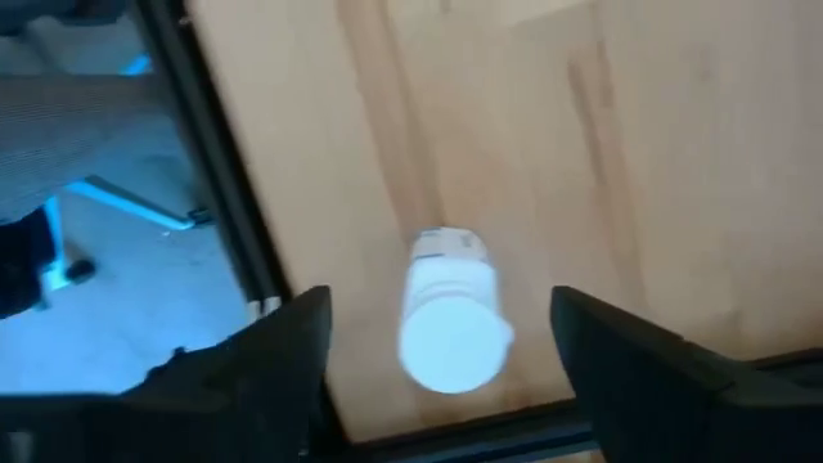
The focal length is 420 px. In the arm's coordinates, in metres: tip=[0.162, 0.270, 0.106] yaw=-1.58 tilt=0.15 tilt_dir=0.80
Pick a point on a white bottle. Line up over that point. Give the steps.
White bottle: pixel (455, 329)
Where the gripper would land: (454, 207)
Gap right in the image ≈ 0.001 m
Gap up in the image ≈ -0.026 m
Image right, in the arm's axes = (cos(yaw), sin(yaw)) = (cos(-1.58), sin(-1.58)) = (-0.009, -1.000)
Image up, in the arm's axes = (-sin(yaw), cos(yaw)) = (1.000, -0.009)
Move = gap right · image right + gap up · image up = 0.001 · (-0.009, -1.000) + (-0.026) · (1.000, -0.009) = (-0.026, -0.001) m
New position = tip + move = (0.162, 0.270) + (-0.026, -0.001) = (0.136, 0.269) m
Distance to move = √((-0.026)² + (-0.001)²) = 0.026 m
Already lined up (within 0.02 m)? 0.026 ≥ 0.02, so no
